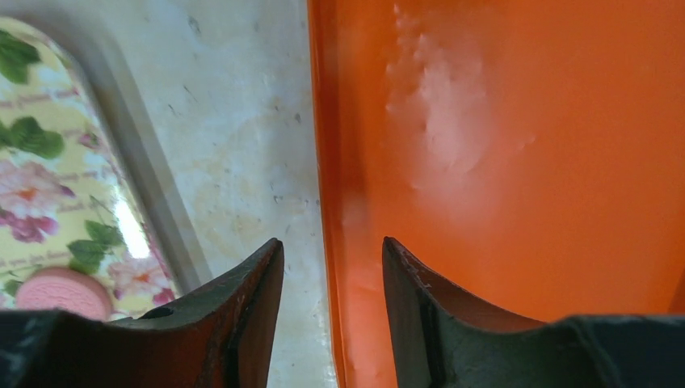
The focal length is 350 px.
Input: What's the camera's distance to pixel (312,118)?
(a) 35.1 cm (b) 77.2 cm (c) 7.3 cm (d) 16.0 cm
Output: (d) 16.0 cm
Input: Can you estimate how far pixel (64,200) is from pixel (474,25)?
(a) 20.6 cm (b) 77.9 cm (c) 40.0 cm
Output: (a) 20.6 cm
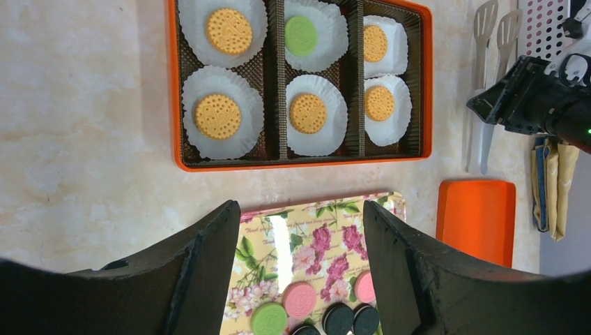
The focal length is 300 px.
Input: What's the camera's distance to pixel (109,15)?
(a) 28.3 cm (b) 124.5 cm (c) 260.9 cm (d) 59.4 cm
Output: (a) 28.3 cm
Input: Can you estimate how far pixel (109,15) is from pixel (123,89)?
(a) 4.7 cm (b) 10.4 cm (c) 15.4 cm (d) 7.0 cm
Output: (d) 7.0 cm
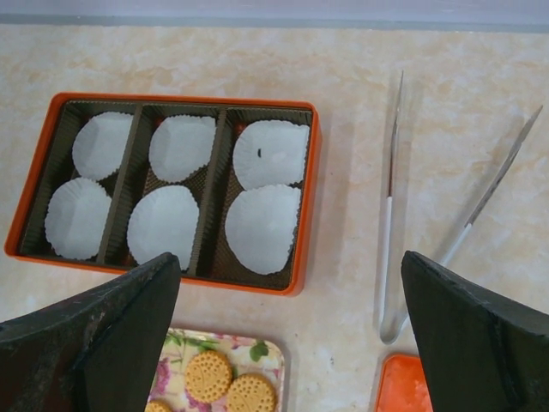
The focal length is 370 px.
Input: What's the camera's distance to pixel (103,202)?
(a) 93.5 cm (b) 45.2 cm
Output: (b) 45.2 cm
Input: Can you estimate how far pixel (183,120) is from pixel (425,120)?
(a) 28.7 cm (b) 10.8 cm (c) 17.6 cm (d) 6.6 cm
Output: (a) 28.7 cm
